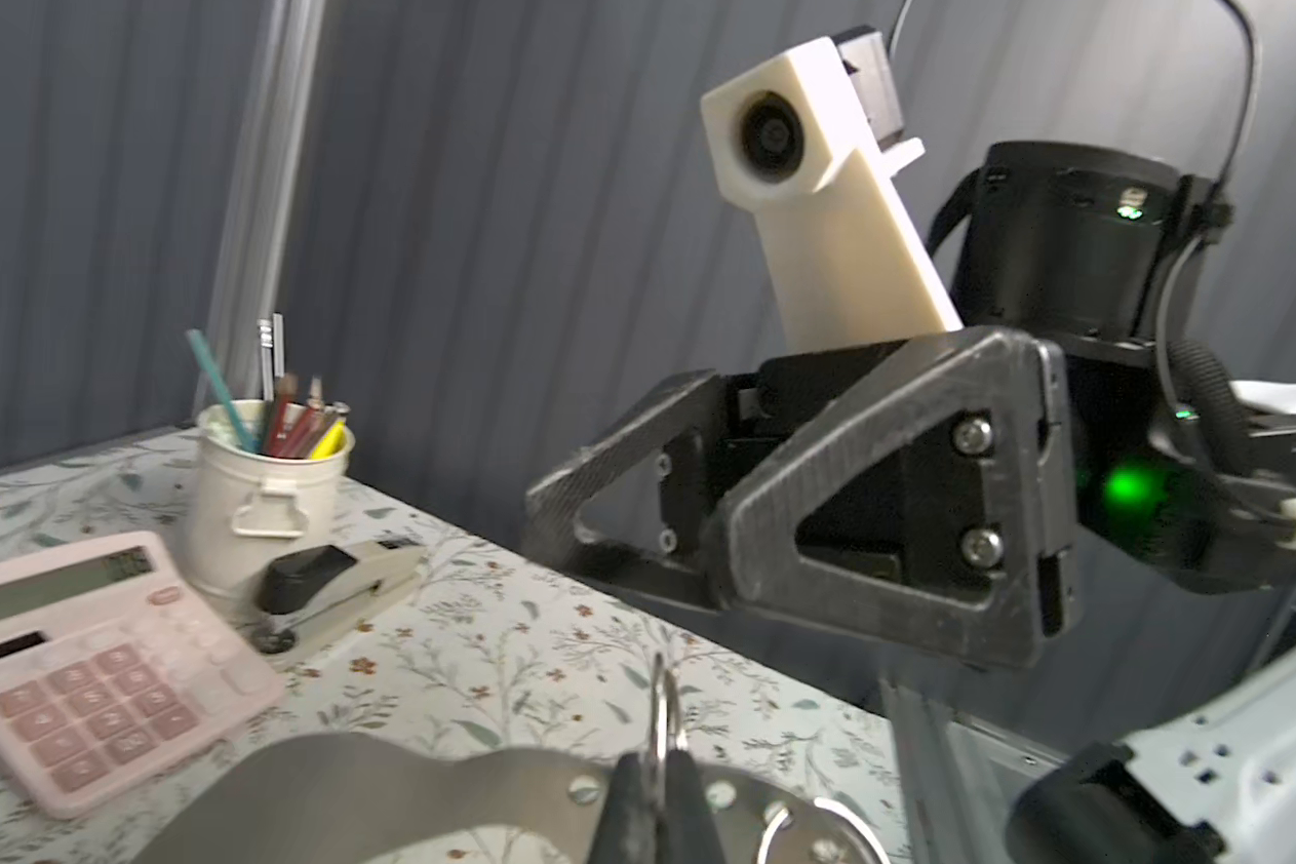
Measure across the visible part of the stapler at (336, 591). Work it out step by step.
Physical size ≈ 5.9 cm
Edges: (313, 548), (354, 624)
Apparent size = √((354 - 313)² + (624 - 548)²) = 86 px
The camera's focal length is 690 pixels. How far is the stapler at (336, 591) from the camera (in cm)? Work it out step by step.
Distance from the camera = focal length × physical size / apparent size = 690 × 5.9 / 86 = 47.3 cm
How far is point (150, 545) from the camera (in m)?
0.44
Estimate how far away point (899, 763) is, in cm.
55.0
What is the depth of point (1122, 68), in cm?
54.4
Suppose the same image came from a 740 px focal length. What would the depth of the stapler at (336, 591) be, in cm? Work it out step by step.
Distance from the camera = focal length × physical size / apparent size = 740 × 5.9 / 86 = 50.8 cm
